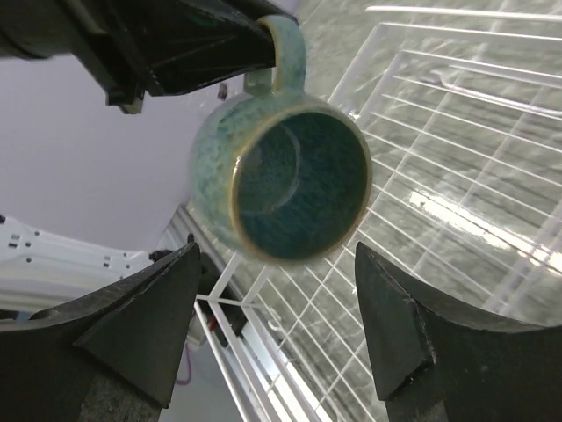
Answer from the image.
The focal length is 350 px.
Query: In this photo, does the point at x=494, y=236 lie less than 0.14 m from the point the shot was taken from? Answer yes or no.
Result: no
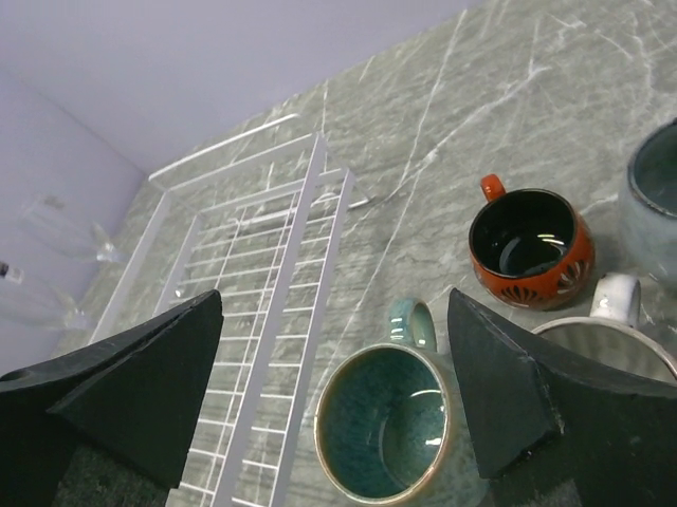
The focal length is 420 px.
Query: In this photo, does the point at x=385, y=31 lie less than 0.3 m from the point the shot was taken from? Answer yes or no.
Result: no
